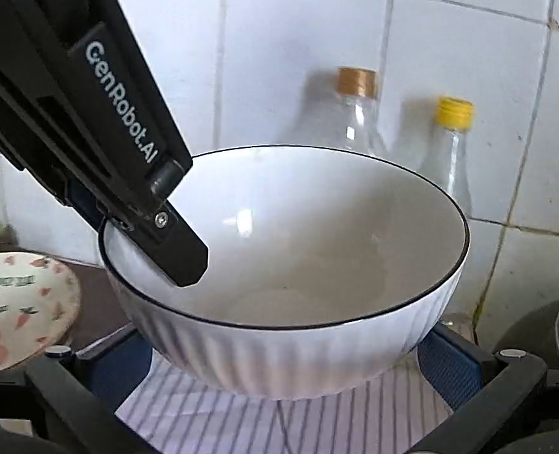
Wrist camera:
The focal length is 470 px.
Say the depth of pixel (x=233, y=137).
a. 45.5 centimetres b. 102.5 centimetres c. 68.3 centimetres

a

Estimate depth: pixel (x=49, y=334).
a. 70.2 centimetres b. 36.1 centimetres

b

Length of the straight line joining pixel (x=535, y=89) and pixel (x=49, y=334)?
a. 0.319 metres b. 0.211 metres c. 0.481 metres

c

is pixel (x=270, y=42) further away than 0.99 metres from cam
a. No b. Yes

a

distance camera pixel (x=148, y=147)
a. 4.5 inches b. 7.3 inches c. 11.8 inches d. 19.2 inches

a

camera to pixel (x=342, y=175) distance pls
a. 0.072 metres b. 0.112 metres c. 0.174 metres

c

